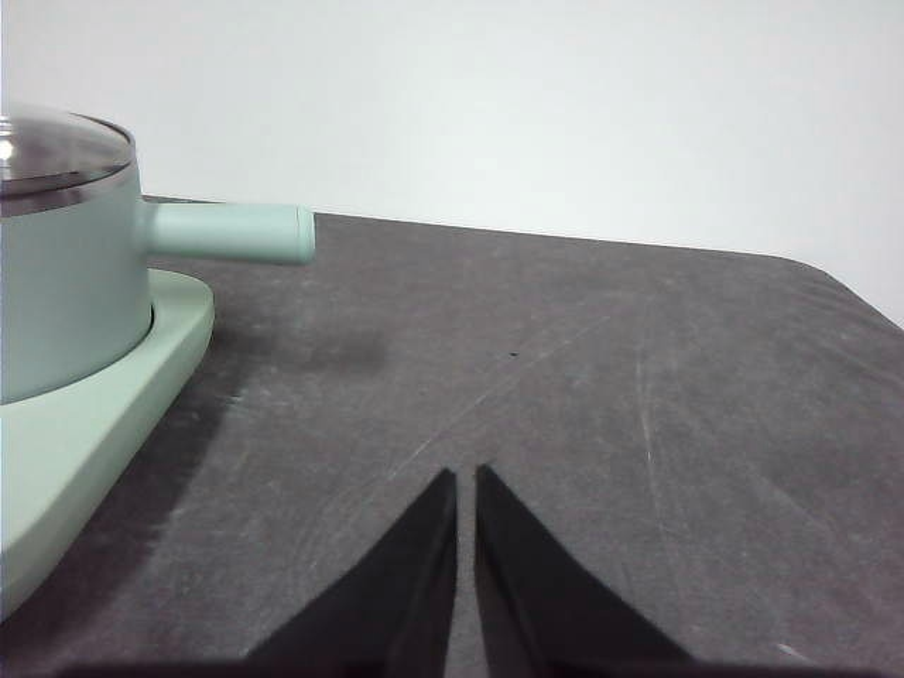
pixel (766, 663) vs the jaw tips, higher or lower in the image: lower
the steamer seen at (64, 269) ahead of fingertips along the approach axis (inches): 6
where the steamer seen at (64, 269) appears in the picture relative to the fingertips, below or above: above
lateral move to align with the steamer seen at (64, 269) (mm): left by 166
